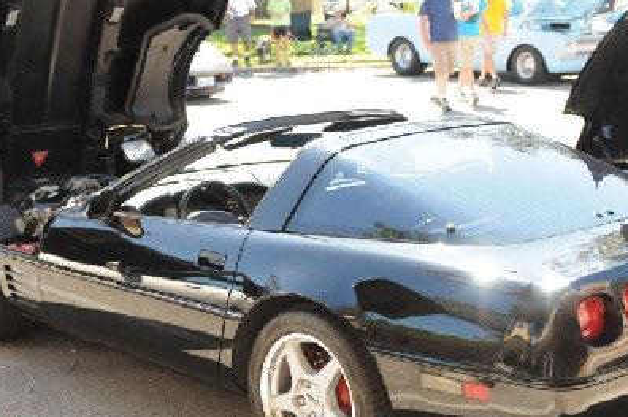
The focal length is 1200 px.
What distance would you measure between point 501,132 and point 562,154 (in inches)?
10.0

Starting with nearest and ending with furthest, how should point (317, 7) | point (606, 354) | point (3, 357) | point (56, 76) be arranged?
point (606, 354) → point (3, 357) → point (56, 76) → point (317, 7)

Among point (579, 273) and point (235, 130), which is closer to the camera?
point (579, 273)

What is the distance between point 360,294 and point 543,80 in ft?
52.8

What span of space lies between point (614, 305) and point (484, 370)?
43 cm

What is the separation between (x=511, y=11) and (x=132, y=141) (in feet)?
53.4

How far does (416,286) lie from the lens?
12.1 ft

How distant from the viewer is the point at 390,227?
13.1ft

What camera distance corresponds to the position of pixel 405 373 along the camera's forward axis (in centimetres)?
369

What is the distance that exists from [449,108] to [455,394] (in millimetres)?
12808

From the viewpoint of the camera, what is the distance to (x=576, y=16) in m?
19.3

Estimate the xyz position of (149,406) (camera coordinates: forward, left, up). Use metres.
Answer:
(5.04, 0.69, -0.83)

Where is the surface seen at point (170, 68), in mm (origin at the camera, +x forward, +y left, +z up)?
(7691, 913, 888)

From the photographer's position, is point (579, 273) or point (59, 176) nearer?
point (579, 273)

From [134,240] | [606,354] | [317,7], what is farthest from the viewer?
[317,7]

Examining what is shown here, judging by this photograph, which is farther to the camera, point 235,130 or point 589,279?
point 235,130

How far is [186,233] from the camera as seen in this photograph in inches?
181

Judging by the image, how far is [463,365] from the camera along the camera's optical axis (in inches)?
140

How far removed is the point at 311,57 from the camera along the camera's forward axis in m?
26.2

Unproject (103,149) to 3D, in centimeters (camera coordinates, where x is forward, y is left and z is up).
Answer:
(763, 133, 37)

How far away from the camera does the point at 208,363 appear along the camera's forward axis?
14.6 ft

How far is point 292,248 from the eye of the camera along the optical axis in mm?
4122

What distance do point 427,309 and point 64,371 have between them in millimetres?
2449
